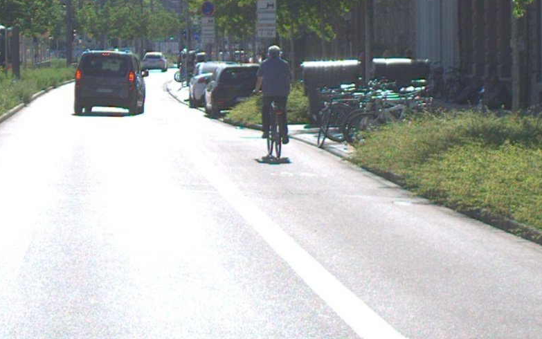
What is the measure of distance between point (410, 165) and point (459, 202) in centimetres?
488

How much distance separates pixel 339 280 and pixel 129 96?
49702 millimetres

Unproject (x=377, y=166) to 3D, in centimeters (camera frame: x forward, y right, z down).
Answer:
(3554, 159, -5)

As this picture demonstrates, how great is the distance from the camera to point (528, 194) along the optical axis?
2410cm

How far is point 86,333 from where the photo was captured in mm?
13467

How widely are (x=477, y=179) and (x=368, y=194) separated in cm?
226

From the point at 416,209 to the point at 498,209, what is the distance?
56.6 inches

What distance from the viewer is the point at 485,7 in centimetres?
7077

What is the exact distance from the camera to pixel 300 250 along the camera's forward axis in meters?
20.0

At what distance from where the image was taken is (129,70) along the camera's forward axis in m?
67.0

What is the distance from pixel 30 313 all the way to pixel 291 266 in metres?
4.14

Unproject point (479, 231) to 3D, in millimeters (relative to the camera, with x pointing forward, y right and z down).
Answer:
(23099, 2005, 594)

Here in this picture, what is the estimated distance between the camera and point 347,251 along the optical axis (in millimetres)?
20071

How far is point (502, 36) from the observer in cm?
6840

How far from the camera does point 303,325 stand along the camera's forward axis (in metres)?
14.2

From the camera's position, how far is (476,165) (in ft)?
91.8

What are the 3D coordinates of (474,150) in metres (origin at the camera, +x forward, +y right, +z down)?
(29.04, 2.47, -0.23)
